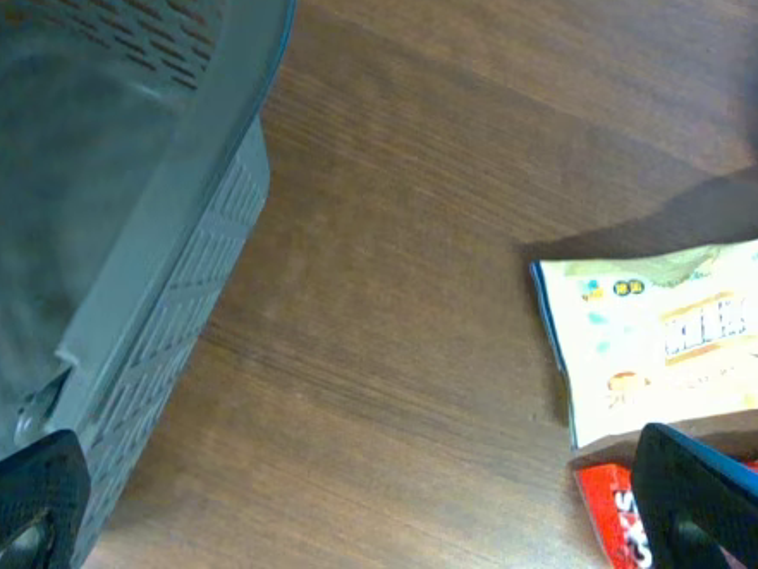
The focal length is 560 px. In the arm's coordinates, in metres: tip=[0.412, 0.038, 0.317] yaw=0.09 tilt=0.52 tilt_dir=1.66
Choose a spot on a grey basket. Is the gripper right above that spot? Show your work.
Grey basket: at (43, 78)
Where the gripper would land: (361, 333)
Error right in the image ≈ -0.235 m
Error up in the image ≈ 0.183 m
Image right, in the arm's axes = (cos(yaw), sin(yaw)) = (cos(0.09), sin(0.09)) = (0.996, 0.090)
Image up, in the arm's axes = (-sin(yaw), cos(yaw)) = (-0.090, 0.996)
Move = error right × image right + error up × image up = -0.235 × (0.996, 0.090) + 0.183 × (-0.090, 0.996) = (-0.251, 0.161) m
Target = tip + move = (0.412, 0.038) + (-0.251, 0.161) = (0.161, 0.199) m
Length of the move = √((-0.251)² + 0.161²) = 0.298 m
Lined up (within 0.02 m)? 0.298 ≥ 0.02, so no
